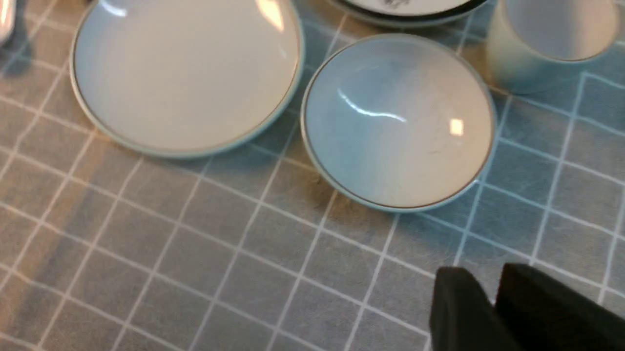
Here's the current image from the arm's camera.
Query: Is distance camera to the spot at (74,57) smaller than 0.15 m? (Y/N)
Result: N
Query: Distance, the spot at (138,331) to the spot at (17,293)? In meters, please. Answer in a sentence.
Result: The spot at (138,331) and the spot at (17,293) are 0.093 m apart.
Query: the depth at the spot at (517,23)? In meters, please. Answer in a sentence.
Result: The estimated depth of the spot at (517,23) from the camera is 0.300 m.
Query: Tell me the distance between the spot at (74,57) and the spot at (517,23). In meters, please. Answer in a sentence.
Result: The vector from the spot at (74,57) to the spot at (517,23) has a length of 0.326 m.
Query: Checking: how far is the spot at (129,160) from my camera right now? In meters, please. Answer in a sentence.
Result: Relative to the camera, the spot at (129,160) sits at a depth of 0.336 m.
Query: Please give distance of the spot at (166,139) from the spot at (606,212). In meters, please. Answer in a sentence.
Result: Taking depth into account, the spot at (166,139) and the spot at (606,212) are 0.323 m apart.
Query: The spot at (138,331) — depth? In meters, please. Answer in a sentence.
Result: In this image, the depth of the spot at (138,331) is roughly 0.306 m.
